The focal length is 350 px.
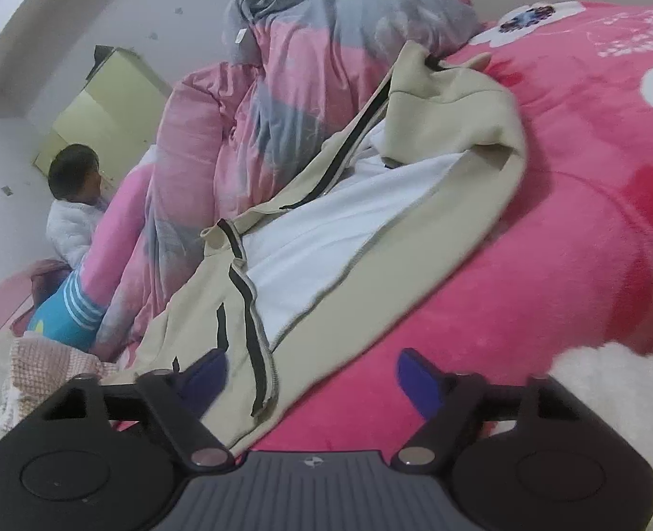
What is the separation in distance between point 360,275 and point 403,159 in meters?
0.13

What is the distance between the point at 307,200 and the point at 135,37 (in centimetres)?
254.2

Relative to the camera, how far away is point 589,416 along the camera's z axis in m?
0.06

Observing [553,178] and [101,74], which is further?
[101,74]

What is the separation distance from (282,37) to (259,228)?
1.320 ft

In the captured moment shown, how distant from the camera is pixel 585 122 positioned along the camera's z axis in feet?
0.67

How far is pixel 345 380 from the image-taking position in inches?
8.44

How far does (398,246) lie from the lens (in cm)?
26.1

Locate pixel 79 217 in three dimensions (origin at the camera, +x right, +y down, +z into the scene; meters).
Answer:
(-0.902, -0.181, 1.069)

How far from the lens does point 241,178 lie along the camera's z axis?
2.063 ft

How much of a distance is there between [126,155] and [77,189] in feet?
3.42

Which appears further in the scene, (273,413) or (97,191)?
(97,191)

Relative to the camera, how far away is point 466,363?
16.7 centimetres

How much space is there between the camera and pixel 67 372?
59.7cm

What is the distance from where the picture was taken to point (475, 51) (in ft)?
1.65

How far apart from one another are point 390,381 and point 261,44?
0.72 meters

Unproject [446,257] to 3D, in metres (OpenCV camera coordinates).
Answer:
(0.076, -0.005, 0.216)

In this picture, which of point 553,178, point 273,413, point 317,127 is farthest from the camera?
point 317,127

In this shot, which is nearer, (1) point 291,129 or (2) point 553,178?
(2) point 553,178

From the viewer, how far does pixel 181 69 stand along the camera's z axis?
211.7 cm

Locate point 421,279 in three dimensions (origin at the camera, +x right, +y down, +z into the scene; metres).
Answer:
(0.061, 0.009, 0.222)

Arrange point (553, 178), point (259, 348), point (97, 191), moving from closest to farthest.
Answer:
1. point (553, 178)
2. point (259, 348)
3. point (97, 191)

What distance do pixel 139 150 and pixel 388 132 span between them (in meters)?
2.13
